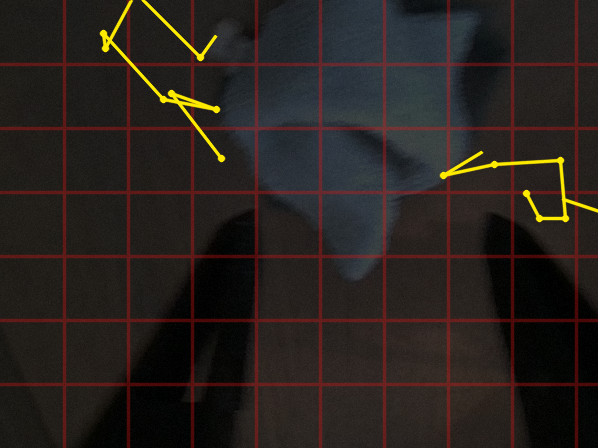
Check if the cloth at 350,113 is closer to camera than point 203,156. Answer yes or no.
Yes.
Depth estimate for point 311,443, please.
Depth: 17.4 inches.
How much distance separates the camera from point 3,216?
Around 13.8 inches.
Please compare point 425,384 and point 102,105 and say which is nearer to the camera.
Pretty sure it's point 102,105.
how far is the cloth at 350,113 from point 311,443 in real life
It's about 12.0 inches.
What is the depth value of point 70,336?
Roughly 15.5 inches from the viewpoint.
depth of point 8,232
That's 14.0 inches.
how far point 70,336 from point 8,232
About 3.3 inches, straight-line.
